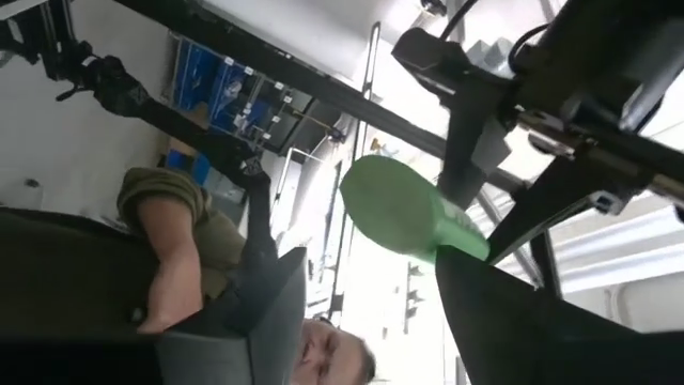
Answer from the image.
- what's the real distance the point at (330, 58) to the point at (410, 287)
- 11.2 ft.
- Camera distance of the point at (516, 219)?
- 0.5 ft.
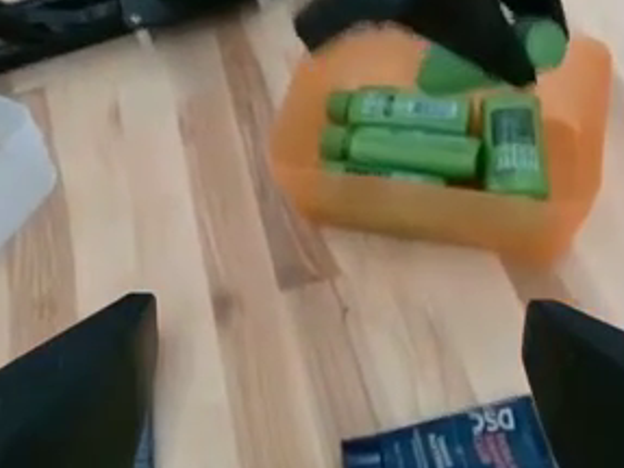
- what's the real distance the point at (335, 18) to the point at (607, 190)
- 0.8 ft.
- Camera distance of the point at (414, 321)?
- 1.4 ft.
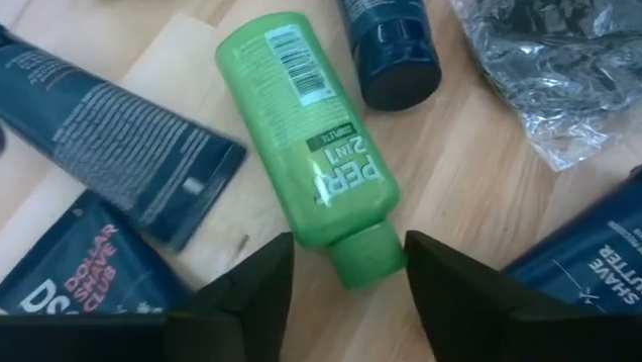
- what's the real distance the point at (334, 332) to the point at (75, 203)
- 0.3 ft.
- Camera distance of the point at (595, 219)?
- 0.3 ft.
